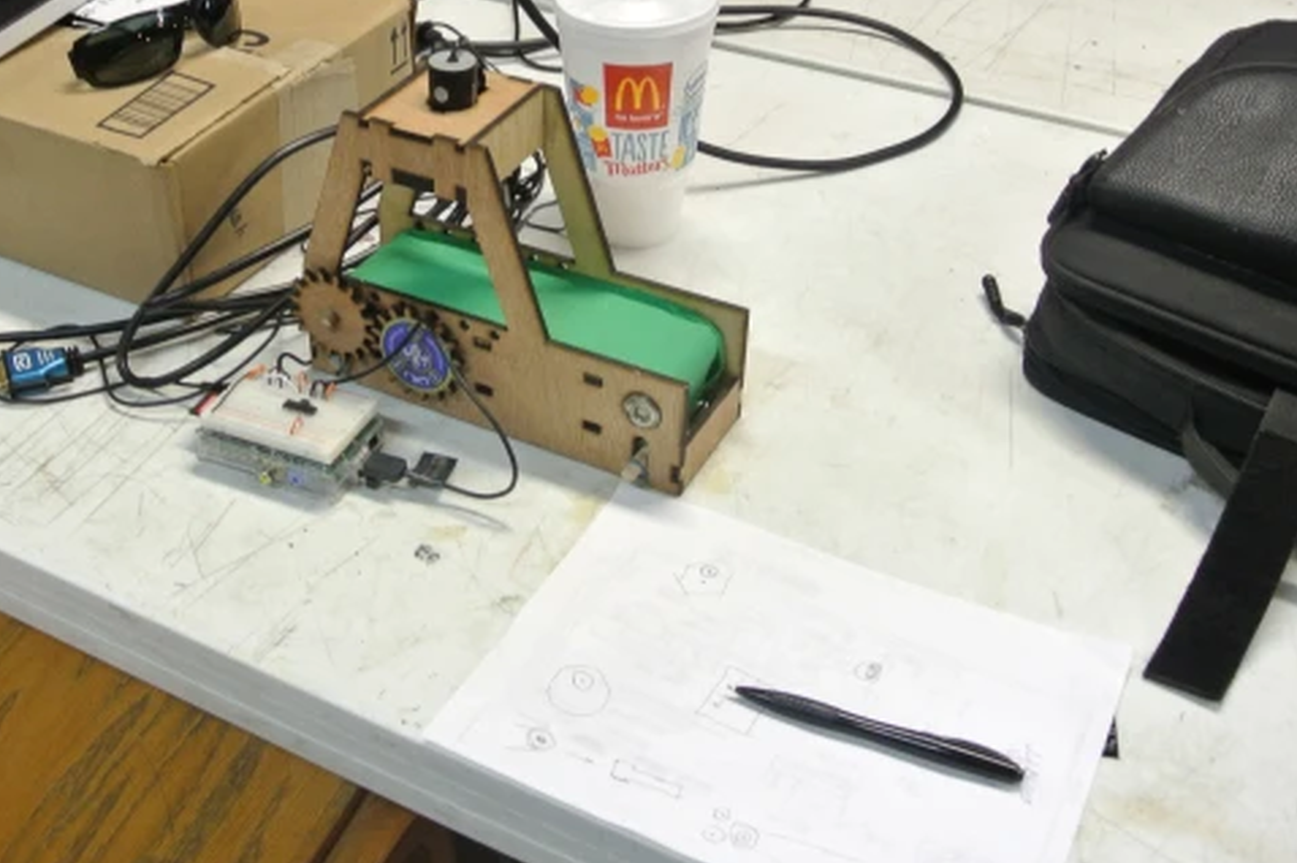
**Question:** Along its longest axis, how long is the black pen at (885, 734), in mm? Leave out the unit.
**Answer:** 135

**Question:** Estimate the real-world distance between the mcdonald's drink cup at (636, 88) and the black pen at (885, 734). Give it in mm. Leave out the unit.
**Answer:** 405

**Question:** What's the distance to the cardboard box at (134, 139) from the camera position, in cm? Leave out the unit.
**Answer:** 105.3

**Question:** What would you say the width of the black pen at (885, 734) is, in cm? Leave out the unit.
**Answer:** 0.9

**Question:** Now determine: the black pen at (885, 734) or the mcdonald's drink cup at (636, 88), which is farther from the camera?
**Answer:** mcdonald's drink cup

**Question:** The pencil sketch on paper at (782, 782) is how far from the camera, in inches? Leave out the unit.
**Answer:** 32.1

